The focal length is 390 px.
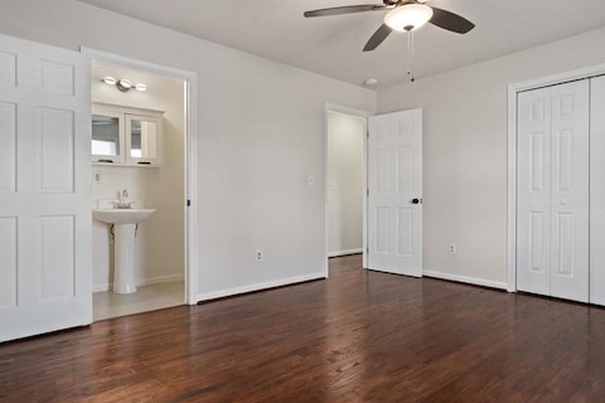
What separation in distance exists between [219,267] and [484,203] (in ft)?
9.98

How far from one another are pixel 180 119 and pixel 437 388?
4.20 meters

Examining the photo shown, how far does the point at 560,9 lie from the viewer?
3107 mm

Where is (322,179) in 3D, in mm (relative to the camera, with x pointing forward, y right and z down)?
(5004, 259, -283)

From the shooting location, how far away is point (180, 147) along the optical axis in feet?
16.3

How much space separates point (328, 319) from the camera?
334 cm

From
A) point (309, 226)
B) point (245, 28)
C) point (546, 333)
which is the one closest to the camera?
point (546, 333)

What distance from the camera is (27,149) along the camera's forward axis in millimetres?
2957

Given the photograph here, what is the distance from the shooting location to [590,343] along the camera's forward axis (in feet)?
8.84

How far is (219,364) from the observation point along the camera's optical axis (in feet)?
8.15

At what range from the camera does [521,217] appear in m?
4.12

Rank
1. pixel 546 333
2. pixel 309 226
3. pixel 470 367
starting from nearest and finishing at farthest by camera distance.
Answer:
pixel 470 367 < pixel 546 333 < pixel 309 226

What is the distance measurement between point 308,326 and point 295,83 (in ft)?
9.46

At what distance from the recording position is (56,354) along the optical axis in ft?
8.82

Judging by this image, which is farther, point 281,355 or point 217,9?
point 217,9

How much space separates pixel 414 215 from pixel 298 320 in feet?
7.97

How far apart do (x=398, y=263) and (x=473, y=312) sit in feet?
5.86

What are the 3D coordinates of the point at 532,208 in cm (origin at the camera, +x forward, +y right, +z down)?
(402, 244, 7)

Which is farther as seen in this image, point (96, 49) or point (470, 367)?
point (96, 49)

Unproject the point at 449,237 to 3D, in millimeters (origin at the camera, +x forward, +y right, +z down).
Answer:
(4749, 1817, 442)

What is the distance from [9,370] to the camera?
8.04ft

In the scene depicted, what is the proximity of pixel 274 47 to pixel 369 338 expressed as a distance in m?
2.97

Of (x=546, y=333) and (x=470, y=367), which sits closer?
(x=470, y=367)
